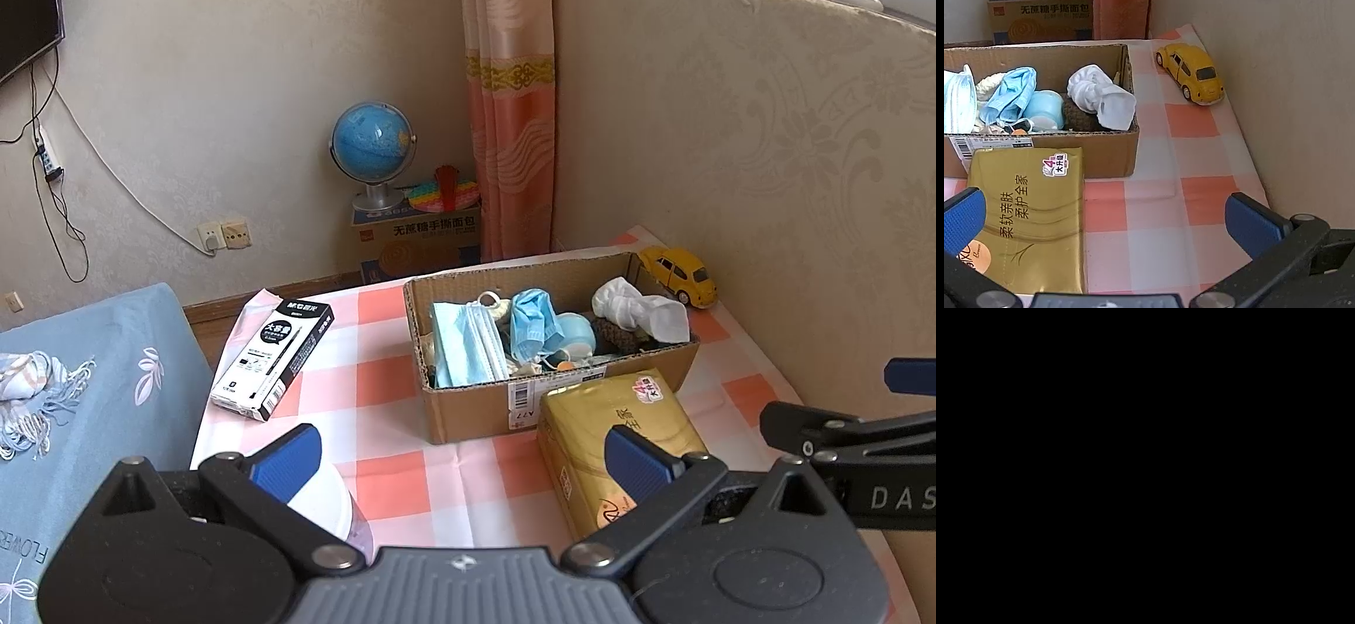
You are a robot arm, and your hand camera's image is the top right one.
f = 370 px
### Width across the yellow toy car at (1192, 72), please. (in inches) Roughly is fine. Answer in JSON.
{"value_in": 2}

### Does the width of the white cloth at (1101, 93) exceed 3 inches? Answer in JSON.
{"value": false}

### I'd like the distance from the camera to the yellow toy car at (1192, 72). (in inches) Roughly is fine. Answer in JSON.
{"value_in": 17}

